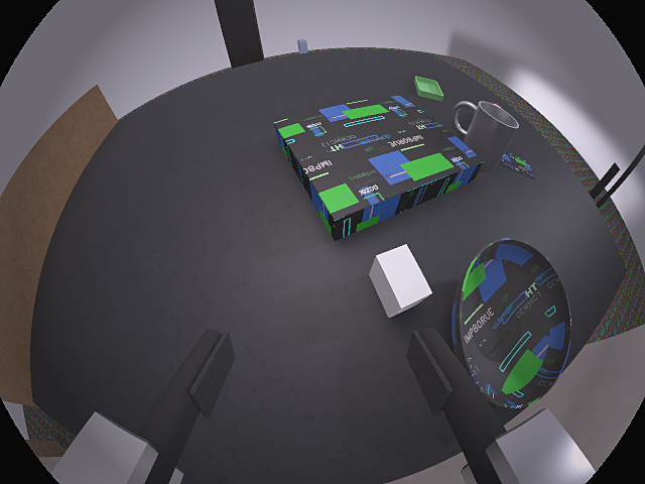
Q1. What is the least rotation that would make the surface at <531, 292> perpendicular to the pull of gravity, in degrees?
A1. about 35 deg

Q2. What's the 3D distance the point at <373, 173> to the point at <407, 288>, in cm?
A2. about 12.0 cm

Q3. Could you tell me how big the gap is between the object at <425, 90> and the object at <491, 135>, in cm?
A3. about 14.9 cm

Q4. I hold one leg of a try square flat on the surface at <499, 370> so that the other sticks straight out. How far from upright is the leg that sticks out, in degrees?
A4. about 24 deg

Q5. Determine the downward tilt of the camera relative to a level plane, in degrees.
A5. about 61 deg

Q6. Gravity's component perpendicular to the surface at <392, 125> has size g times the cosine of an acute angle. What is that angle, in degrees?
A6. about 0 deg

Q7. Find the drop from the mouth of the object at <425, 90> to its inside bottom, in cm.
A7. about 1.3 cm

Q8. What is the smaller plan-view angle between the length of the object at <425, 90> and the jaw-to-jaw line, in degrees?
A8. about 76 deg

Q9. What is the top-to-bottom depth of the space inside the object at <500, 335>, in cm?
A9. about 4.5 cm

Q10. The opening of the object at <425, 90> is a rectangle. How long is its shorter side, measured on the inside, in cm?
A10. about 5.4 cm

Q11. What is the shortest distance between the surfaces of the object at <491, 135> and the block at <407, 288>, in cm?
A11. about 22.5 cm

